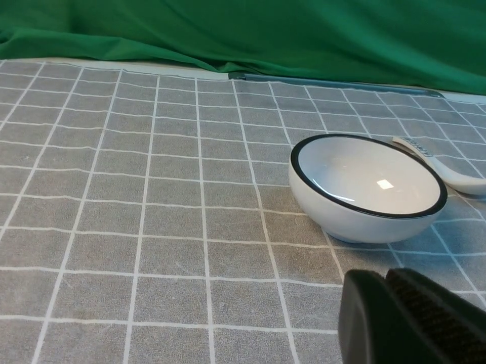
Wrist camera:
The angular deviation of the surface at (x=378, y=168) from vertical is 39 deg.
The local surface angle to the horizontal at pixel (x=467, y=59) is 89 deg.
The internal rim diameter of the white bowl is 4.1 inches.
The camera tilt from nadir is 57 deg.
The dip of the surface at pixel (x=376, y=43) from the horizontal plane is 68 deg.
